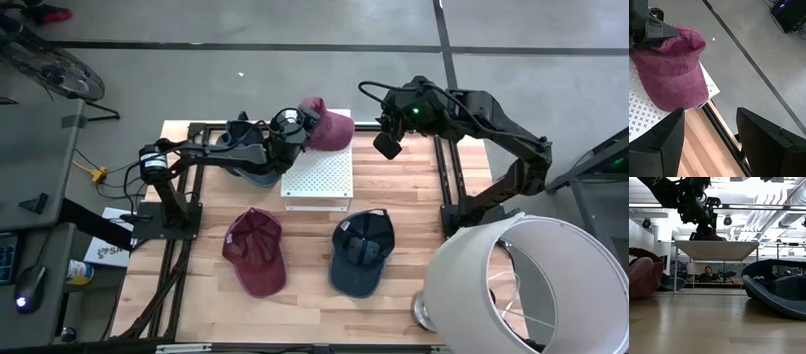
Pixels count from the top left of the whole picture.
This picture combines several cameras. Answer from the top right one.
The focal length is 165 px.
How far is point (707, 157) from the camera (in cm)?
47.3
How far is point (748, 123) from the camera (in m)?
0.086
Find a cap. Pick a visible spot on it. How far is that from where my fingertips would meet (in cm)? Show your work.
Where the fingertips would meet: at (713, 113), depth ≈ 10.9 cm
Cap: at (671, 70), depth ≈ 33.9 cm
Ahead = object depth - fingertip depth = 33.9 - 10.9 = 23.0 cm
Right of the fingertips ≈ -6.4 cm
Down from the fingertips ≈ -5.0 cm
Distance = √(ahead² + right² + down²) = √(23.0² + (-6.4)² + (-5.0)²) = 24.4 cm
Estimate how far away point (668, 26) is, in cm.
29.6
